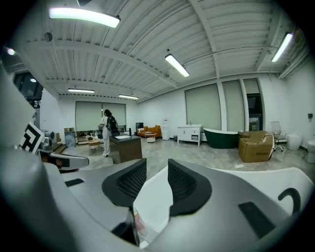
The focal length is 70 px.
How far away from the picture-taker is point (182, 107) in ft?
11.81

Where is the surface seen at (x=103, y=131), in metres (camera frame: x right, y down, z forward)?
(-1.658, 0.195, 2.025)

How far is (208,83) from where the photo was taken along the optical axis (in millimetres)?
2640

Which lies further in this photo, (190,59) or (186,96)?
(186,96)

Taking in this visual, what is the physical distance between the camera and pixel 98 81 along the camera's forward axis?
2417 mm

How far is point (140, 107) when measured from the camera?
5.79m

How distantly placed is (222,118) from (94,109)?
6.89m

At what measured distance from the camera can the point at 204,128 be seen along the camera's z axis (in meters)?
2.99

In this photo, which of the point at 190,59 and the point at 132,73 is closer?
the point at 190,59

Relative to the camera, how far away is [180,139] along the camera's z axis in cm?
317.6

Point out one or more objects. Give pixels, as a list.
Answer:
- bottle (139, 224)

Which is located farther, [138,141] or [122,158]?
[138,141]

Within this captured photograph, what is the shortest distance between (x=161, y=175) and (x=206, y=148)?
2.50 meters

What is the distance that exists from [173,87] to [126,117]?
384.5 cm

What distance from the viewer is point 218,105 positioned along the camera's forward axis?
2539mm

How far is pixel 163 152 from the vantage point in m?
2.39

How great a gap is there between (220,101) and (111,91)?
5.49m

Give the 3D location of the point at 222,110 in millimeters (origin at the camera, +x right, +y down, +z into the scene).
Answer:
(2616, -623, 2415)
